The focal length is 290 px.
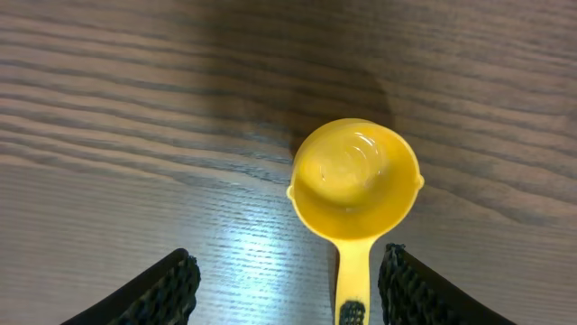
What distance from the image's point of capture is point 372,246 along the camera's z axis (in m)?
0.183

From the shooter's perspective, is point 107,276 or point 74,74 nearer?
point 74,74

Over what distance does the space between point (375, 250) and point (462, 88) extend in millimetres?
109

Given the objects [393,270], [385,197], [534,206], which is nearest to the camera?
[393,270]

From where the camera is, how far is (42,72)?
0.157 m

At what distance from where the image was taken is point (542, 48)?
16.5cm

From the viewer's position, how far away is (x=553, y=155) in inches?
6.99

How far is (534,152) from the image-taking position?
177 millimetres

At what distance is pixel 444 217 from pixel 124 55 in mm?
208

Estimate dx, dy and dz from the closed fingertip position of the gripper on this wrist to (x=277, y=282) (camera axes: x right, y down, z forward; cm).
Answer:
(-0.8, 4.2, 9.0)

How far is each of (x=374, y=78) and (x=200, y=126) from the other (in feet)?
0.334

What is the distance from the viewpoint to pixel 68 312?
183mm

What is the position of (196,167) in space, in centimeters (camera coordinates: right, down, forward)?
(-5.4, 0.3, 17.0)

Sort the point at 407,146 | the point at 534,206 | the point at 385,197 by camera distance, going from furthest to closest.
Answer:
the point at 534,206, the point at 385,197, the point at 407,146

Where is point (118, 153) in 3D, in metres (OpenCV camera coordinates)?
(-0.098, -0.005, 0.166)

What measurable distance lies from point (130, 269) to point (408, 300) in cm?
16.7

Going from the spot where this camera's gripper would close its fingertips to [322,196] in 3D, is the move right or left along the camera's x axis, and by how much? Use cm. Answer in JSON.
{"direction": "right", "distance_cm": 1.9}

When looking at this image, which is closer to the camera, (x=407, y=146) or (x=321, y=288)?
(x=407, y=146)

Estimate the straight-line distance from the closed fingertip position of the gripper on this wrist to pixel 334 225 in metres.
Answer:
0.069

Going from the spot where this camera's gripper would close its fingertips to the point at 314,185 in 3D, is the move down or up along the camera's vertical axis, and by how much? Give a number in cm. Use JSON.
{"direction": "up", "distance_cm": 2.1}

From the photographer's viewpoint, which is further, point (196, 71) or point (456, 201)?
point (456, 201)

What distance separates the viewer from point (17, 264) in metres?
0.176

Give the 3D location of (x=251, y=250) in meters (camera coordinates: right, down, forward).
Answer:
(-0.024, 0.054, 0.181)

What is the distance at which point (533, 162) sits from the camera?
17.8cm

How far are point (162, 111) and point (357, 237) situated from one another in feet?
0.416

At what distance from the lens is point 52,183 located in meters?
0.168

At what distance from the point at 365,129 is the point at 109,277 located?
177 millimetres
